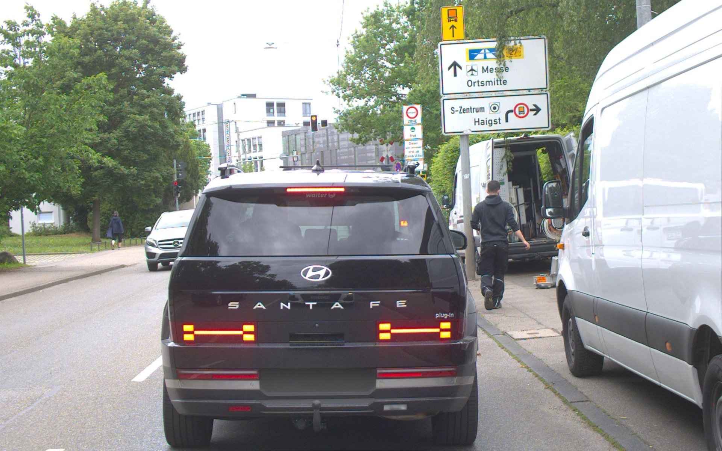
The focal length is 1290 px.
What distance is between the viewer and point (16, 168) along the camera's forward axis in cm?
3339

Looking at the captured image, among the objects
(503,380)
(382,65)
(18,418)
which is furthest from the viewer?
(382,65)

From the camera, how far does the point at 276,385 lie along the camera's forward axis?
689 centimetres

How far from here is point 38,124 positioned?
37025 mm

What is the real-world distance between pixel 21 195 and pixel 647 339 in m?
30.8

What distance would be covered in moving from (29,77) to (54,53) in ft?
3.15

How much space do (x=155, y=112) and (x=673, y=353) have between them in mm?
53511

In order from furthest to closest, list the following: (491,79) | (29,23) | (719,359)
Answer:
1. (29,23)
2. (491,79)
3. (719,359)

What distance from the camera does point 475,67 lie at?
2388cm

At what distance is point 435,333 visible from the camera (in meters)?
6.96

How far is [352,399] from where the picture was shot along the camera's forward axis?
23.2ft

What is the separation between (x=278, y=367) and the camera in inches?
276

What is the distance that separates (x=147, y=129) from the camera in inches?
2306

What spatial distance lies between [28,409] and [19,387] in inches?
55.3

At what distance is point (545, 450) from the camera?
26.1 feet

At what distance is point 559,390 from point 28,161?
2719cm

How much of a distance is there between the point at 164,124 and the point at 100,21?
5923mm

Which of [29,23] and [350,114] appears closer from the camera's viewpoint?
[29,23]

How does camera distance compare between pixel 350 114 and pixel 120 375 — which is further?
pixel 350 114

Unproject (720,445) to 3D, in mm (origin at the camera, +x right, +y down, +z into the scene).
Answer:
(1858, 1150, 6623)

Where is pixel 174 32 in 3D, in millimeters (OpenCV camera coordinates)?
(-8814, -8951, 61627)

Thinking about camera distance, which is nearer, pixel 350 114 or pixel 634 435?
pixel 634 435

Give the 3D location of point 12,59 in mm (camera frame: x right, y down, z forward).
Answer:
(-8971, -4143, 33384)
